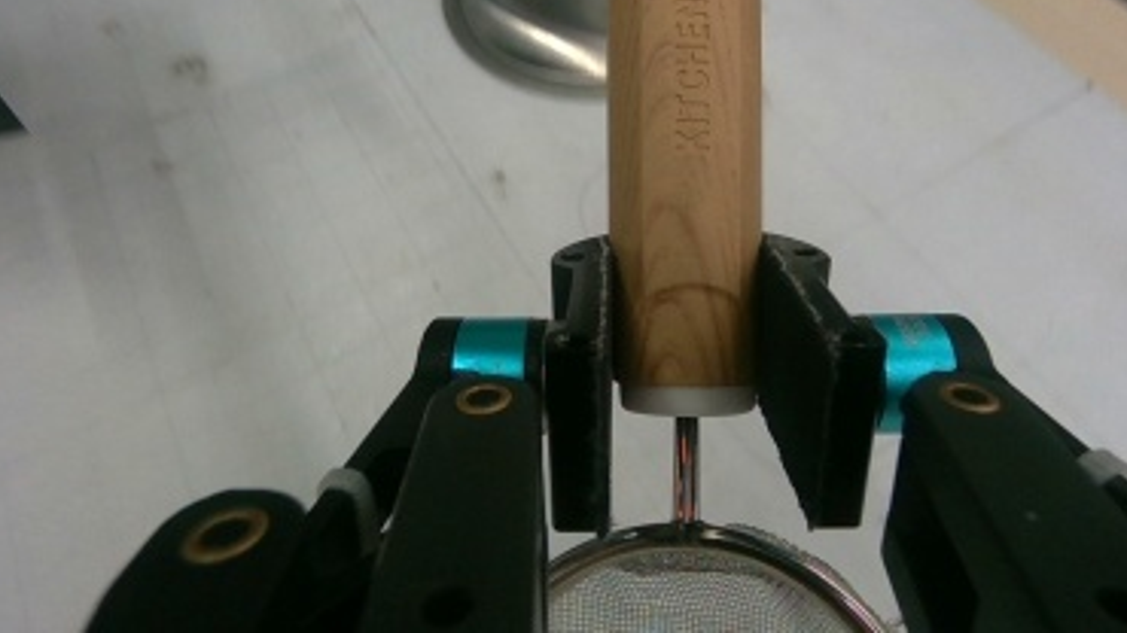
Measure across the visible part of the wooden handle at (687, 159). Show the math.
True span ~ 2.3 cm
Opposite edges: (610, 159), (759, 159)
Span in the image = 759 - 610 = 149 px
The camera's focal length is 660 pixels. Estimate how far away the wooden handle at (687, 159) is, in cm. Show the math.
Distance from the camera = focal length * true span / span in the image = 660 * 2.3 / 149 = 10.2 cm
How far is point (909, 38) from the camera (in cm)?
30.3
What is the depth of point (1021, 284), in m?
0.24
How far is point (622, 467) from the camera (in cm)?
20.6
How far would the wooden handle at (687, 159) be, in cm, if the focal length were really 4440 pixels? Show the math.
Distance from the camera = focal length * true span / span in the image = 4440 * 2.3 / 149 = 68.5 cm
